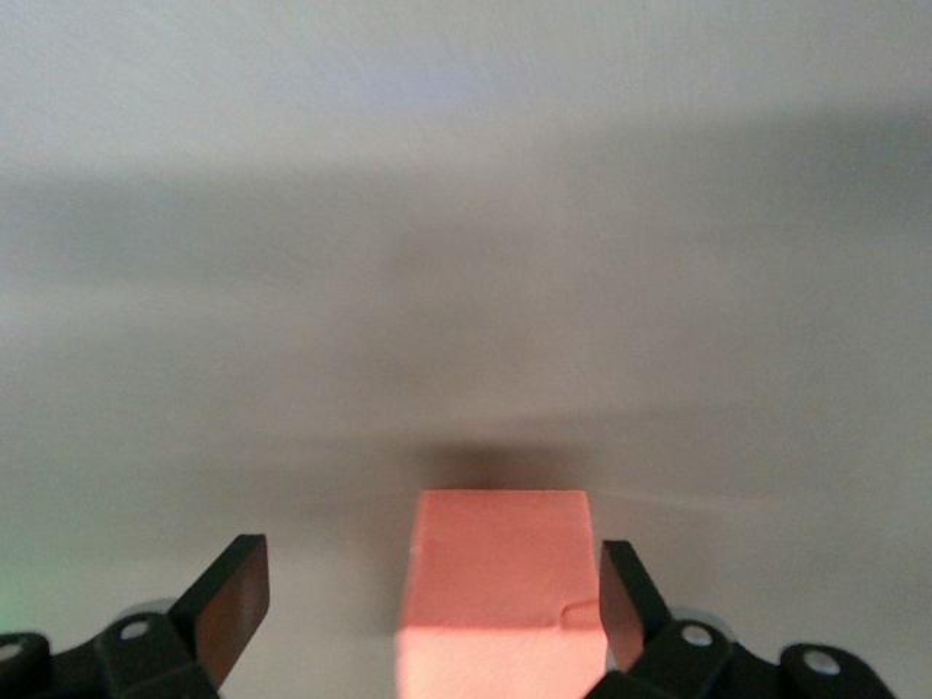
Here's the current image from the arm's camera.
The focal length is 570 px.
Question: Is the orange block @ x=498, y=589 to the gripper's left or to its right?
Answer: Right.

